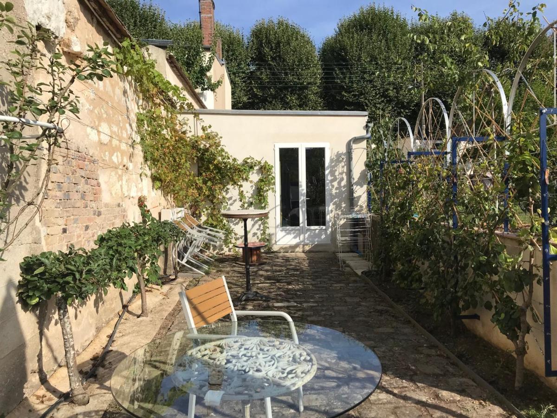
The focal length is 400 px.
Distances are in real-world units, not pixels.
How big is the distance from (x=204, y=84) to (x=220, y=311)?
11.8 m

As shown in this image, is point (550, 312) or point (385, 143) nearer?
point (550, 312)

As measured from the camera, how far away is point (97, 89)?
4043 mm

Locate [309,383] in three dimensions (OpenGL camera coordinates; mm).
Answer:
(147, -816, -1881)

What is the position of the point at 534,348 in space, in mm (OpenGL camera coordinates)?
(1813, -986, -2840)

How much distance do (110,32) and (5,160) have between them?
99.9 inches

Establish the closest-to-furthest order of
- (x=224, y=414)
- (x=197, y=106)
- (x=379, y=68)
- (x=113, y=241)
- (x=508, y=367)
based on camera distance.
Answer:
(x=224, y=414), (x=508, y=367), (x=113, y=241), (x=197, y=106), (x=379, y=68)

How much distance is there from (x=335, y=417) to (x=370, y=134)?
7.24 meters

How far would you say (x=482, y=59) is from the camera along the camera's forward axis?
4.08m

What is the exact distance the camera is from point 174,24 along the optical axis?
18.2 m

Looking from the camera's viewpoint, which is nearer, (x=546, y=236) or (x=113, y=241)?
(x=546, y=236)

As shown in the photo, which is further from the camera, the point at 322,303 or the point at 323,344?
the point at 322,303

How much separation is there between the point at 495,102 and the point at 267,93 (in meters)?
16.9

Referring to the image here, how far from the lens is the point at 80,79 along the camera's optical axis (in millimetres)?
2639

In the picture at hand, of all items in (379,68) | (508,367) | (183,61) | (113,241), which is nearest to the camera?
(508,367)

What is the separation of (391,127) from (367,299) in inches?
137

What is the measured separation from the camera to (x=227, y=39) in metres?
20.1

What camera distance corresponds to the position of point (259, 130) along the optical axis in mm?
8586

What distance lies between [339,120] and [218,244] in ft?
12.1

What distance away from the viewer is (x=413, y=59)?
19125mm

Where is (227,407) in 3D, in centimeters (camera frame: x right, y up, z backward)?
(-22, -87, -175)

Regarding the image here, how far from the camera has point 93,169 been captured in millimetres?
3865

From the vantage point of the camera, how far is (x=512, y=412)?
2482mm
